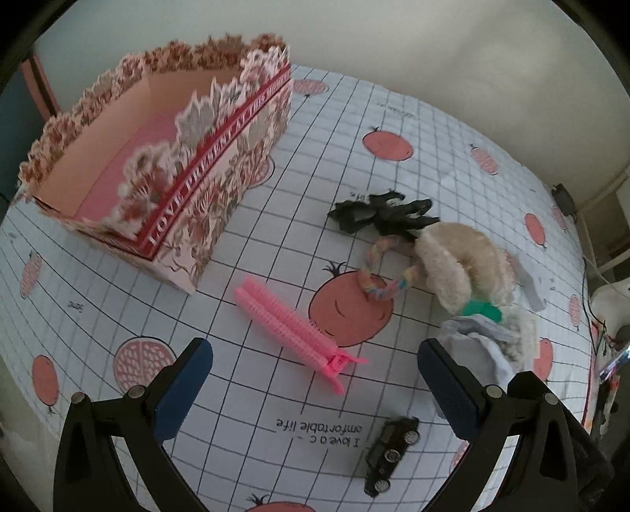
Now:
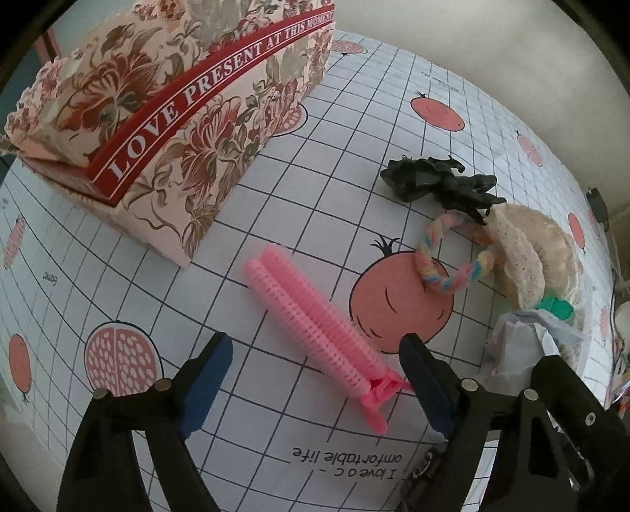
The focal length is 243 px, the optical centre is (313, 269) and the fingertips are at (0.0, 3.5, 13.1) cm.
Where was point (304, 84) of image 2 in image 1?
[270, 140]
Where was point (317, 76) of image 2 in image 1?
[281, 128]
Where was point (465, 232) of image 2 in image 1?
[404, 250]
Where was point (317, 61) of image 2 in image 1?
[279, 117]
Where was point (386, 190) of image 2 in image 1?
[335, 226]
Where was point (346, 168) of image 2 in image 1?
[304, 211]
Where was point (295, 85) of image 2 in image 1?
[262, 144]
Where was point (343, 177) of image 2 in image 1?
[302, 218]
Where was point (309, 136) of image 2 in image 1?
[275, 186]
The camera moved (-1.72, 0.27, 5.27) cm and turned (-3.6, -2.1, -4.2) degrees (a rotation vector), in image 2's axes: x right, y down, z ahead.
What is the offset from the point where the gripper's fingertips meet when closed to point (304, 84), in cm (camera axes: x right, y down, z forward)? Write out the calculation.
Same point in image 1: (270, 140)
Lens distortion: too large to triangulate
Depth ≈ 14.8 cm
Right of the camera ≈ -0.7 cm
Down from the camera ≈ -14.3 cm
Offset = (right, down, depth) − fingertips = (-0.7, -14.3, 14.8) − (0.0, 3.5, 13.1) = (-0.7, -17.8, 1.7) cm
Between the fingers? no
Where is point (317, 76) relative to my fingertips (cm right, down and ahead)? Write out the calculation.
Same point in image 1: (281, 128)
Lens distortion: too large to triangulate
Depth ≈ 15.9 cm
Right of the camera ≈ 0.3 cm
Down from the camera ≈ -16.5 cm
Offset = (right, down, depth) − fingertips = (0.3, -16.5, 15.9) − (0.0, 3.5, 13.1) = (0.3, -20.0, 2.8) cm
Between the fingers? no
